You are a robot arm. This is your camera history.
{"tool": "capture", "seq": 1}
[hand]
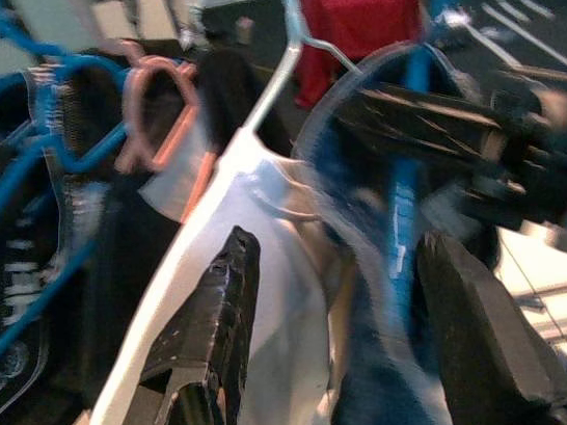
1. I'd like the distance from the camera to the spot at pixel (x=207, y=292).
around 7.8 cm
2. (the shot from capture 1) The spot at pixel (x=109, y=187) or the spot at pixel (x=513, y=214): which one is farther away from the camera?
the spot at pixel (x=109, y=187)
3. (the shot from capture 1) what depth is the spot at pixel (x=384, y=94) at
around 16.1 cm
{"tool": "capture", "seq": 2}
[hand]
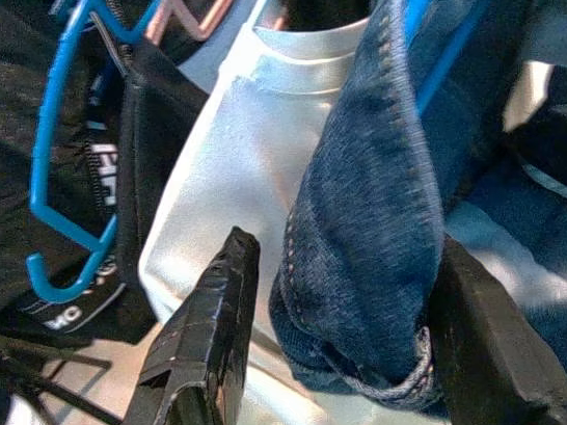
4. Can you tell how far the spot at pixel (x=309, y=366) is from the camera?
around 10.1 cm
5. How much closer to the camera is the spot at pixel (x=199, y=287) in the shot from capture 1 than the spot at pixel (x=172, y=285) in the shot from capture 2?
7.8 cm
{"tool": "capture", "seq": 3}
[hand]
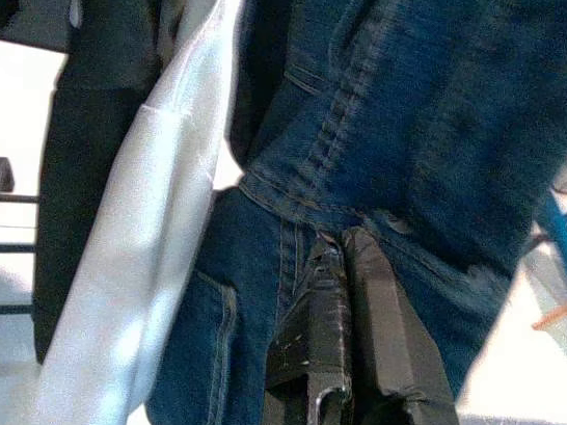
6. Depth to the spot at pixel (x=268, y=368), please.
around 7.0 cm
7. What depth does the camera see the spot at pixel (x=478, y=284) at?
around 10.1 cm
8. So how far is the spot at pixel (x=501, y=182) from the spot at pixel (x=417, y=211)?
around 2.4 cm
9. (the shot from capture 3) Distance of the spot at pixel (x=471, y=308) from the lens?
around 10.1 cm
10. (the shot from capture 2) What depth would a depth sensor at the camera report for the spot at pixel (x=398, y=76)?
around 6.8 cm
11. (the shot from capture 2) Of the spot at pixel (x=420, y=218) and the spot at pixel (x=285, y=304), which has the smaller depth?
the spot at pixel (x=420, y=218)
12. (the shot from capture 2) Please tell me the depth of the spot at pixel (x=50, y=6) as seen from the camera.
around 25.1 cm
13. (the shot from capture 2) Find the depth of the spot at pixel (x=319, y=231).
around 8.2 cm
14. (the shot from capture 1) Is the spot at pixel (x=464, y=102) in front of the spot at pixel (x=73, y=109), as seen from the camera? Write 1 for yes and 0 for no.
1
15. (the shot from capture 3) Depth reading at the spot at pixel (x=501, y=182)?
around 9.9 cm
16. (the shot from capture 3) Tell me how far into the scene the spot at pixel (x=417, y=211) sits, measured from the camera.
around 11.6 cm
